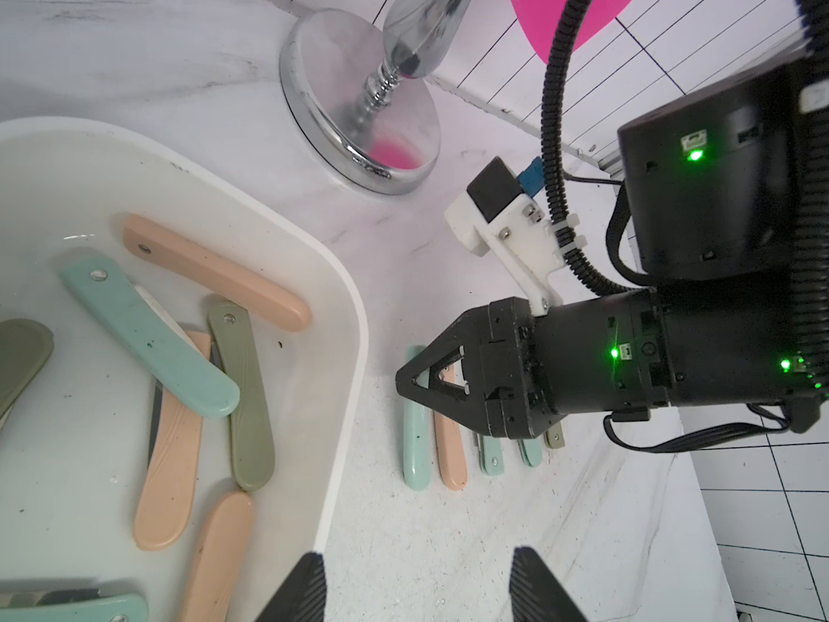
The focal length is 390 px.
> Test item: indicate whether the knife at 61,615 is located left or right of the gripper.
Hmm, left.
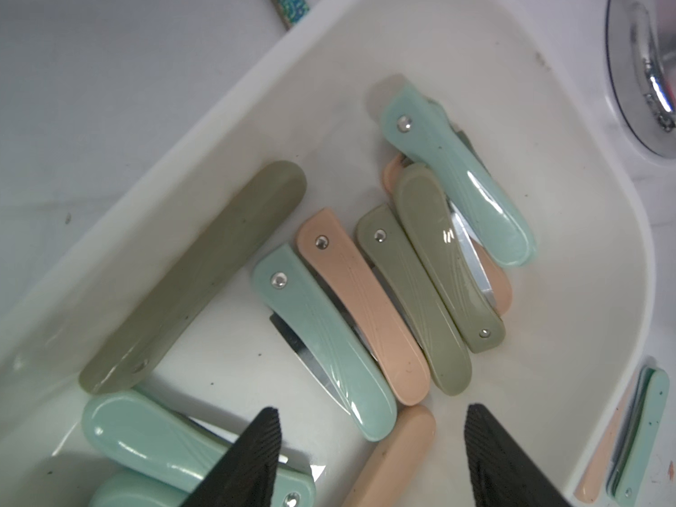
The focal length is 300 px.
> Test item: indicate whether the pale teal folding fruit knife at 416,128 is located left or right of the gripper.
Hmm, right.
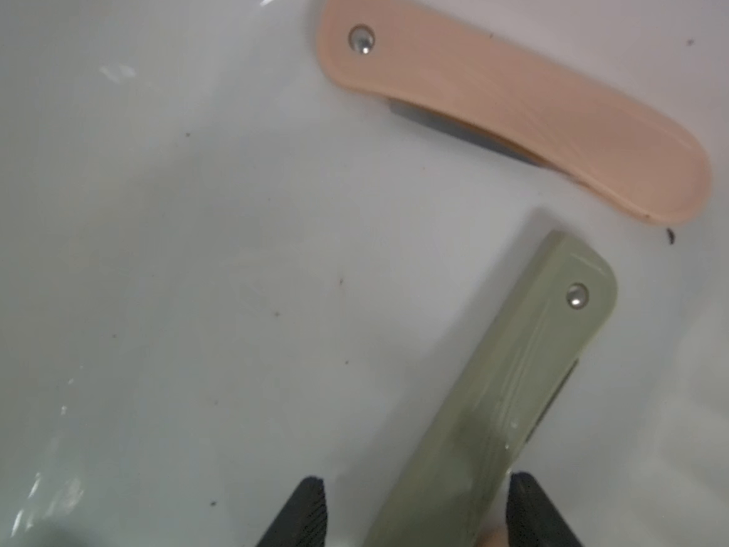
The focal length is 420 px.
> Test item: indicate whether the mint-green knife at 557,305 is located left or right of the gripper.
Hmm, right.
